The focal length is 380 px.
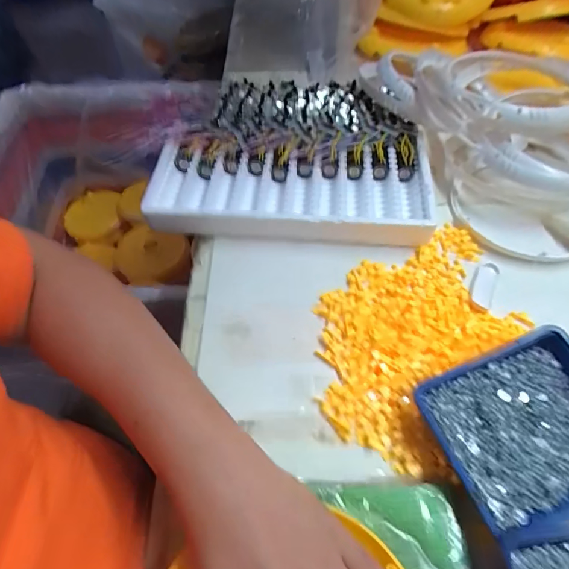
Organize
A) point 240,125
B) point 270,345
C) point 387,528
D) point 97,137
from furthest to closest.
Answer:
point 97,137
point 240,125
point 270,345
point 387,528

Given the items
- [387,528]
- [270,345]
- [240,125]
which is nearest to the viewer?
[387,528]

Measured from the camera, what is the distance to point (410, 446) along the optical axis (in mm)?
330

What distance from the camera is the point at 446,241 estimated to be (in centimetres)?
45.4

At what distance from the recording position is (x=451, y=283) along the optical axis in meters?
0.42

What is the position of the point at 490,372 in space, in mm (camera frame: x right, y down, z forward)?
(174, 74, 323)

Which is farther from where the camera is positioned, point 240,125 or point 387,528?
point 240,125

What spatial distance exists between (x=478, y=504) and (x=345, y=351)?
6.36 inches

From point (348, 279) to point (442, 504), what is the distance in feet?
0.74

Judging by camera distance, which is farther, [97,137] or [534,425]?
[97,137]

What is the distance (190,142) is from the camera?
20.81 inches

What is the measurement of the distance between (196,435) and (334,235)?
28.3 centimetres

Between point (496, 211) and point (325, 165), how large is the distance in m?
0.23

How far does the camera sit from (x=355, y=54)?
64.2 cm

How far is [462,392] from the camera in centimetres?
32.0

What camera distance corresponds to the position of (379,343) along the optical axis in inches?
14.69

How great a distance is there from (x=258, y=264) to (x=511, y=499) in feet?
1.05

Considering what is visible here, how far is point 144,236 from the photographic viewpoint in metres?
1.07

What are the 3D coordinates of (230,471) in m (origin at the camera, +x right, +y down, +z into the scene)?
(-0.034, 0.117, 0.239)

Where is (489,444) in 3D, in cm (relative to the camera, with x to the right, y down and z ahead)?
(16.2, 12.6, 30.1)

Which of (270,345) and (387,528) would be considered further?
(270,345)

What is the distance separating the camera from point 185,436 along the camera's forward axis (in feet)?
0.79

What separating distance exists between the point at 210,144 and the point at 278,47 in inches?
11.10
